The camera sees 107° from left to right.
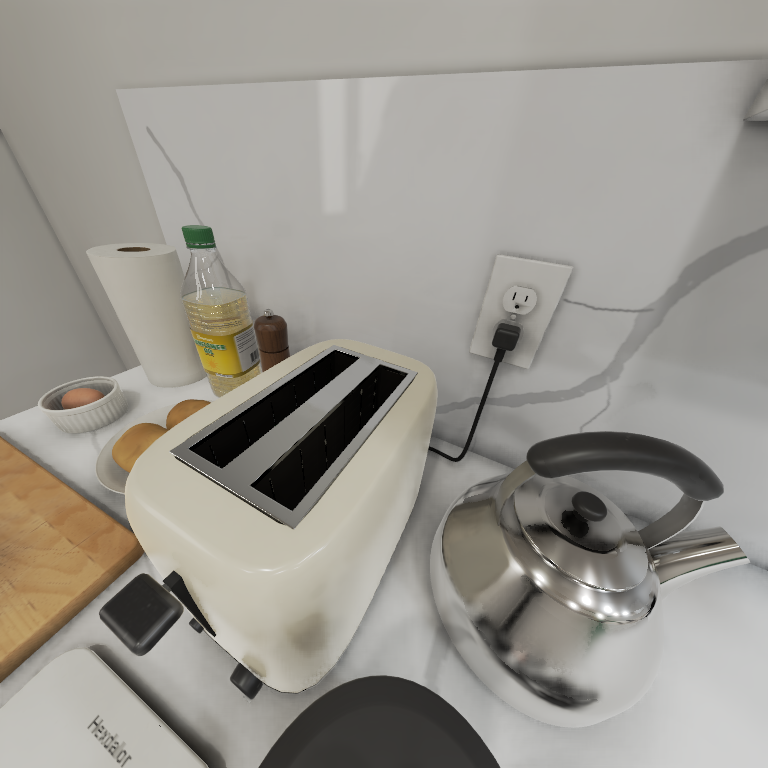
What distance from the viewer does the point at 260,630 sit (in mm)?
145

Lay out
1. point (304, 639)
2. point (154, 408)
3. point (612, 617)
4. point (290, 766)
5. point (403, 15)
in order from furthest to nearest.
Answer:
point (154, 408) → point (403, 15) → point (612, 617) → point (304, 639) → point (290, 766)

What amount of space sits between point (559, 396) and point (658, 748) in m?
0.301

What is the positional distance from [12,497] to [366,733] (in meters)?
0.469

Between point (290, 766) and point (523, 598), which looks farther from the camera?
point (523, 598)

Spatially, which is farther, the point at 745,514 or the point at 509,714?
the point at 745,514

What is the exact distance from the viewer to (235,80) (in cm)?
36.4

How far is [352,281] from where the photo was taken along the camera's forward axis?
0.407 meters

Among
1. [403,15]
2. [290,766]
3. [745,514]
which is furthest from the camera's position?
[745,514]

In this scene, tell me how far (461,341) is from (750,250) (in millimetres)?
249

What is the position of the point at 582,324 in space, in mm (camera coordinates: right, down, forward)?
(216, -65, 305)

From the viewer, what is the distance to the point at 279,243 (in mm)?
433

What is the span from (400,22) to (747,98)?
0.289 metres

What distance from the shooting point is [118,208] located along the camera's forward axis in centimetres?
60.1

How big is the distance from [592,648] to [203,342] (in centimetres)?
55.4

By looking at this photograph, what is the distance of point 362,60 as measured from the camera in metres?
0.296

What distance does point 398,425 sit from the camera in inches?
8.66

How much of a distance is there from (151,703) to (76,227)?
39.98 inches

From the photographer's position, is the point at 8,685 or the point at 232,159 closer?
the point at 8,685

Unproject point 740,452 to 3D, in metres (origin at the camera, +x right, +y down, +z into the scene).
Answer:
(0.376, 0.072, 0.296)

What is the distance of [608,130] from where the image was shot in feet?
0.757

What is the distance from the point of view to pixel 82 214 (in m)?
0.675

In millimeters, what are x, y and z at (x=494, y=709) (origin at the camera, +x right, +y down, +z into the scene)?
(91, 267, 230)
